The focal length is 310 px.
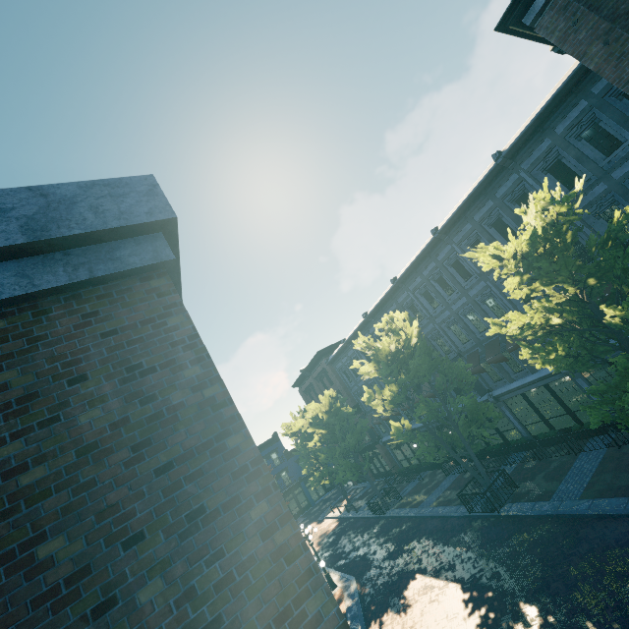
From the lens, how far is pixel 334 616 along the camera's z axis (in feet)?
6.67

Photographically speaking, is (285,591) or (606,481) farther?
(606,481)

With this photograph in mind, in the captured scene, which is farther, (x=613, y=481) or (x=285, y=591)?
(x=613, y=481)

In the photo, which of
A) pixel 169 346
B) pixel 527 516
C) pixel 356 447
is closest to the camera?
pixel 169 346

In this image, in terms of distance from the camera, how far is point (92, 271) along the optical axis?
2648mm

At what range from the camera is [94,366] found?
2373 mm

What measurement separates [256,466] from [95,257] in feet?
7.26

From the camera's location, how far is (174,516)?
6.73 ft

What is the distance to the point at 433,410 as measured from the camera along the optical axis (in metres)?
16.8

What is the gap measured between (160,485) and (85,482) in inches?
17.7

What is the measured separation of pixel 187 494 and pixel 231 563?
513mm

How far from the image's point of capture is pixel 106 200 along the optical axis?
113 inches

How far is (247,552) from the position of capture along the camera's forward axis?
81.4 inches

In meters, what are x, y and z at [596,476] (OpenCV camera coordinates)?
(11.76, 6.76, 13.14)

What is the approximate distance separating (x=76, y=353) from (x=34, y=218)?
1194mm

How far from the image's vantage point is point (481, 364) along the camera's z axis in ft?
67.5

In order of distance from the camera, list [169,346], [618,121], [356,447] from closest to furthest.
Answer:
1. [169,346]
2. [618,121]
3. [356,447]

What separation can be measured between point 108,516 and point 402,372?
18.6m

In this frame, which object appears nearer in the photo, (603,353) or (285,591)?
(285,591)

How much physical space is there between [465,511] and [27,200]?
21.3m

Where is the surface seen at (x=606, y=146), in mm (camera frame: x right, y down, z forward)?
(11824, -6777, 12719)

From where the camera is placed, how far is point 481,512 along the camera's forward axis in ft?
51.9

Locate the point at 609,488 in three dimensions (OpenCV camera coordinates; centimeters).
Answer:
(1125, 665, 1198)
